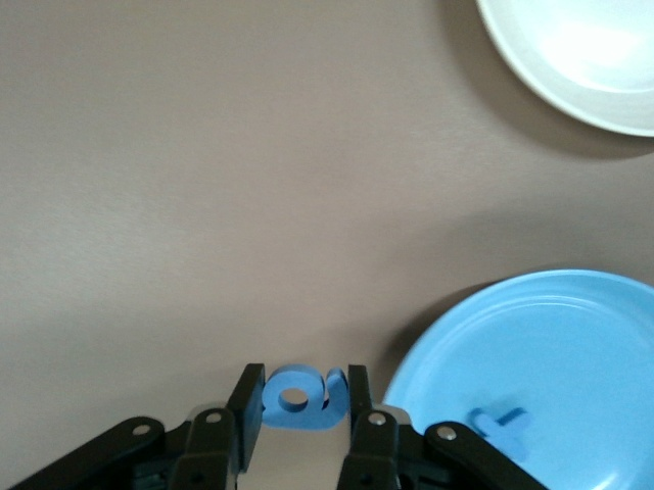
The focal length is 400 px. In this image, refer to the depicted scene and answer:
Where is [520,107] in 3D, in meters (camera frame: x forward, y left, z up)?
(0.220, -0.107, 0.079)

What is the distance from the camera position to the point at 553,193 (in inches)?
8.78

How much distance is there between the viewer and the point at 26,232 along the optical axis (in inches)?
8.75

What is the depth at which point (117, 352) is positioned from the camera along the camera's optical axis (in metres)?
0.226

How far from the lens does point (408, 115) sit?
22.0 centimetres

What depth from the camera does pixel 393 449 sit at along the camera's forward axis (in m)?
0.102

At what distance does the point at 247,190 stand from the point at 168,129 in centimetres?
5.6

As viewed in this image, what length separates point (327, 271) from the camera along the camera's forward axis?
224 millimetres

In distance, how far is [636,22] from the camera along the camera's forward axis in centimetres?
21.3

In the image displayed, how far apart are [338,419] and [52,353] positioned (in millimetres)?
179

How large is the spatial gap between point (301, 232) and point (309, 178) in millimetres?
31

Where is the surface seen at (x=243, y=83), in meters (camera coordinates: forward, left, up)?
(0.219, 0.048, 0.092)

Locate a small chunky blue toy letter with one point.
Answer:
[296,395]

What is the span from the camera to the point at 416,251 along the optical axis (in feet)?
0.735

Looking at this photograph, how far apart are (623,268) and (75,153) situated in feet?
1.045
